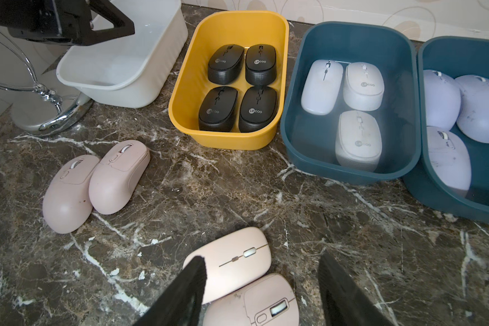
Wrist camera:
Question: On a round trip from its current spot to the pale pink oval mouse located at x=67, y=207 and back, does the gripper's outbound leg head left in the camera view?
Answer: Yes

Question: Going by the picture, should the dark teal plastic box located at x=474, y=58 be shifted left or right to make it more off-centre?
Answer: Right

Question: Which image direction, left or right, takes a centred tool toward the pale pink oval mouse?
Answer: Left

